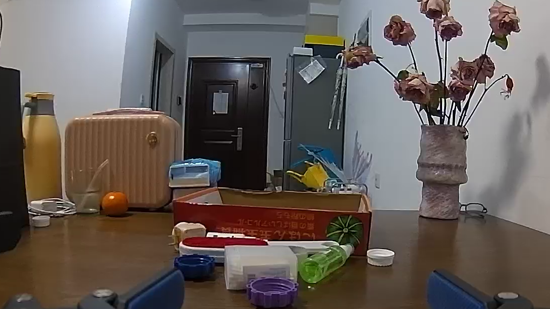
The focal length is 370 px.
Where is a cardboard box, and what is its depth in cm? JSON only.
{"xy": [270, 216], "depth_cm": 58.5}
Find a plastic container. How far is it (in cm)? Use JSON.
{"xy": [245, 261], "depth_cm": 41.4}
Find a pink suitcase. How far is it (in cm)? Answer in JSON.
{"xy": [139, 141], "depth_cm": 83.8}
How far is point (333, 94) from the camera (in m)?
3.464
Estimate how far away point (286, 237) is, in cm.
58.7
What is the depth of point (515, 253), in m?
0.588
